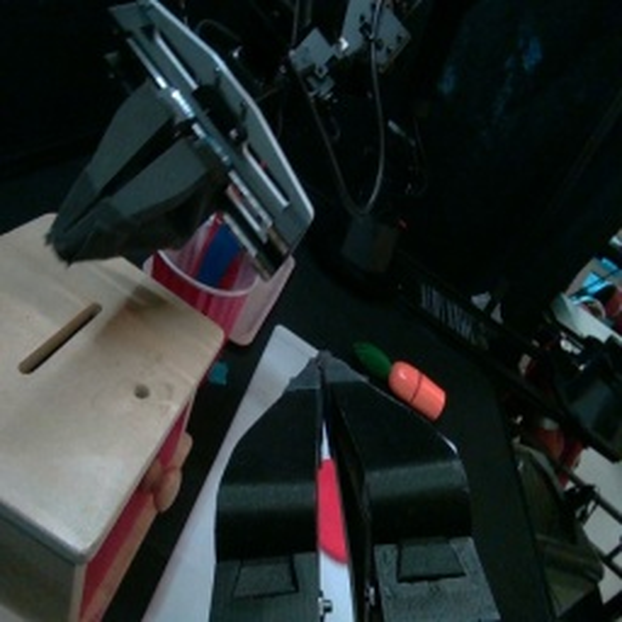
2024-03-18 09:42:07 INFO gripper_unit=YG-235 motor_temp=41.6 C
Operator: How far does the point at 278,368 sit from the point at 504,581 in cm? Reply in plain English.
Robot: Going straight from the point at 504,581 to the point at 278,368 covers 28.1 centimeters.
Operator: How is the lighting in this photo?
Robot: Dim, with a dark background.
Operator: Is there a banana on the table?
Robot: No, there isn't.
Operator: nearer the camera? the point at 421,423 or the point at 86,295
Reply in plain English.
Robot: Between the point at 421,423 and the point at 86,295, the one that comes first in depth is the point at 421,423.
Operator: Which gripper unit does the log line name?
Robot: The log line names gripper unit YG-235.
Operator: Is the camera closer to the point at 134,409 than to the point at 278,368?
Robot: yes
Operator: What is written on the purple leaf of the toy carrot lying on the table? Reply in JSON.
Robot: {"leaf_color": "green", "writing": null, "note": "The leafy top is green, not purple, and no writing can be seen on it."}
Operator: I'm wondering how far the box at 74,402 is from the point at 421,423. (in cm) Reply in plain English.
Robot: Taking depth into account, the point at 421,423 and the box at 74,402 are 17.5 centimeters apart.
